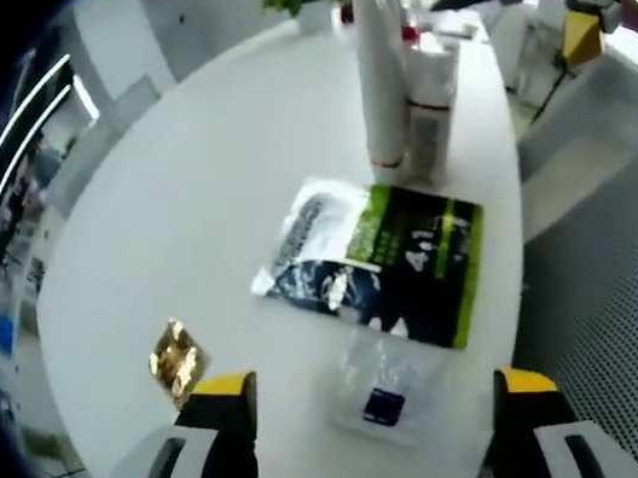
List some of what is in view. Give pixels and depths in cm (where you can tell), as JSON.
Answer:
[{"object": "tall white tube", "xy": [375, 76], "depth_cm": 12.5}, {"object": "white-and-navy packet", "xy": [315, 248], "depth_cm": 19.8}, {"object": "green-and-black packet", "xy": [423, 263], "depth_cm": 16.7}, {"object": "gold foil sachet", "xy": [175, 360], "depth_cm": 18.4}, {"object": "mesh-backed chair", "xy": [632, 269]}, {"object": "small clear sachet", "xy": [378, 390]}]

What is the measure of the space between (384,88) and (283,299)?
6.19 inches

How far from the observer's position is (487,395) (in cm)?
11.1

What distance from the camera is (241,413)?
0.074m

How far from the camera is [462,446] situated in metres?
0.099

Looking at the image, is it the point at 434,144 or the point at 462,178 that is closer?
the point at 434,144

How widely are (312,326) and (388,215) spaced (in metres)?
0.102

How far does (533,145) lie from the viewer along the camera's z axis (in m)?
0.192

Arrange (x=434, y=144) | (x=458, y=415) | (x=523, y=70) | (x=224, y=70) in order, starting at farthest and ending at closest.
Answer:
1. (x=523, y=70)
2. (x=224, y=70)
3. (x=434, y=144)
4. (x=458, y=415)

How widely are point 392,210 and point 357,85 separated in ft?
0.849

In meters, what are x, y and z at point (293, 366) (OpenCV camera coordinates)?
(-0.020, 0.084, 0.158)

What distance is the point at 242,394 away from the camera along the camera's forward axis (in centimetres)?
8.5

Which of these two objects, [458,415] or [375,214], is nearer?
[458,415]

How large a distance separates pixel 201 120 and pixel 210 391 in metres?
0.497

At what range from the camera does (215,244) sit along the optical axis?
0.773 ft

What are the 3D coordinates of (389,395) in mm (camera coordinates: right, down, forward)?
(40, 95, 131)

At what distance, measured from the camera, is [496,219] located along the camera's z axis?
17.1cm

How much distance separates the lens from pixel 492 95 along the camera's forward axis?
269 mm
